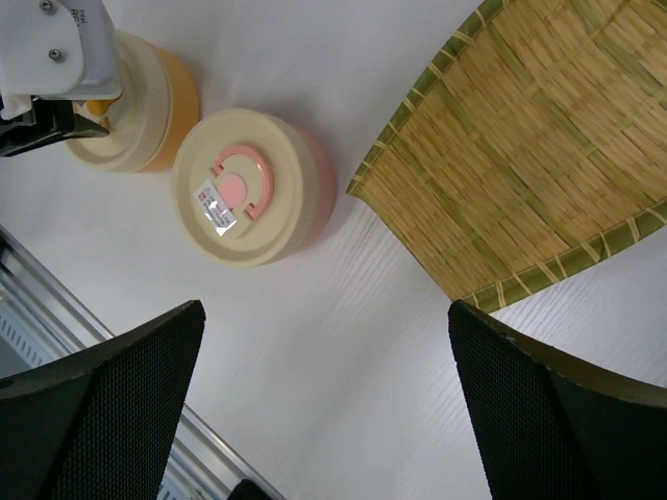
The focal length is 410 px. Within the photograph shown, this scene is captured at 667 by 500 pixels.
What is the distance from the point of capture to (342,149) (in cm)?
32.8

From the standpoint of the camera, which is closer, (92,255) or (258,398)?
(258,398)

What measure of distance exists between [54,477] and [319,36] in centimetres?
33.1

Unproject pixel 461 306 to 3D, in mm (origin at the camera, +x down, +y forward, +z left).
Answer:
(18, 141, -44)

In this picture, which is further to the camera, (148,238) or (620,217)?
(148,238)

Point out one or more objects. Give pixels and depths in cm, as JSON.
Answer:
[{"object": "woven bamboo tray", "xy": [542, 146], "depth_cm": 26.9}, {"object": "pink tub", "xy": [255, 188], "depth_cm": 28.8}, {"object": "cream-yellow tub", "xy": [157, 104], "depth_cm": 31.8}]

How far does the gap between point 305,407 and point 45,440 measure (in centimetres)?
32.5

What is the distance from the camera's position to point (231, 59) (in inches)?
13.93

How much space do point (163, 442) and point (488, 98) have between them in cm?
27.1

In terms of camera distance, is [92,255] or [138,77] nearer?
[138,77]

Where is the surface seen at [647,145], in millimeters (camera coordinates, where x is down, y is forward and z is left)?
(-65, 242, -188)

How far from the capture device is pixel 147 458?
0.106m

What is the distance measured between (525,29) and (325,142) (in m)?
0.158

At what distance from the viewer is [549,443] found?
83 millimetres

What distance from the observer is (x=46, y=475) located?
6.9 cm

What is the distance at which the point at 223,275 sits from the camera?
1.272 ft

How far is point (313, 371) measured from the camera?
0.365m

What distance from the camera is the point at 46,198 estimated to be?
1.529 ft
